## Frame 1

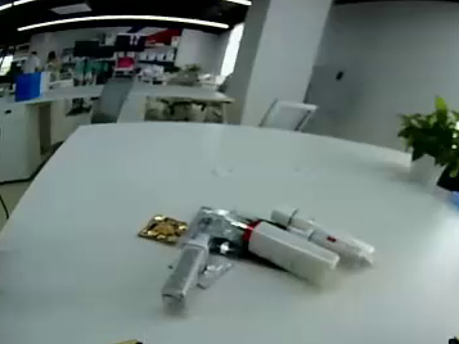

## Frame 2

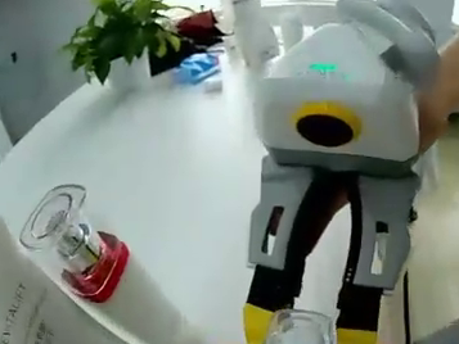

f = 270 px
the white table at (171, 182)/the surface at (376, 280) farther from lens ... the white table at (171, 182)
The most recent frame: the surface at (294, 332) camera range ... 9 centimeters
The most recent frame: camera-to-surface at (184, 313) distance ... 22 centimeters
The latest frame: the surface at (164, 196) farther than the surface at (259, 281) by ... 23 centimeters
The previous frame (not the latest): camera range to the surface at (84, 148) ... 73 centimeters
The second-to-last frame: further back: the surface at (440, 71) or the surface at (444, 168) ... the surface at (440, 71)
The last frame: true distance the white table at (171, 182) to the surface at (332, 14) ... 188 centimeters
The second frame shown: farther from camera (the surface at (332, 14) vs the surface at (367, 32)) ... the surface at (332, 14)
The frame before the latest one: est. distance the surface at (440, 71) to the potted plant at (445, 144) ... 184 centimeters
